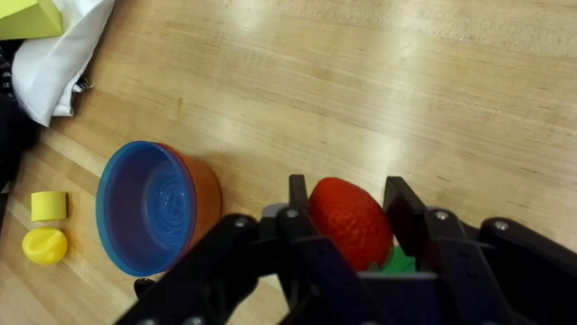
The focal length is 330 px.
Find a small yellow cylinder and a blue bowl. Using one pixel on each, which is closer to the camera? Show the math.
Small yellow cylinder: at (48, 206), depth ≈ 42.1 cm
Blue bowl: at (135, 208), depth ≈ 34.2 cm
Comparison: 34.2 < 42.1
Answer: blue bowl
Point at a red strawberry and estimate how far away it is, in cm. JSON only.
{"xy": [348, 219], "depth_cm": 14.5}
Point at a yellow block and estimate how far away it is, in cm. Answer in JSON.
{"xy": [29, 20], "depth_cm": 42.1}
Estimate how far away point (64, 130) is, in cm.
46.2
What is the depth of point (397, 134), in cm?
25.2
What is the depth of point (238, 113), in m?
0.323
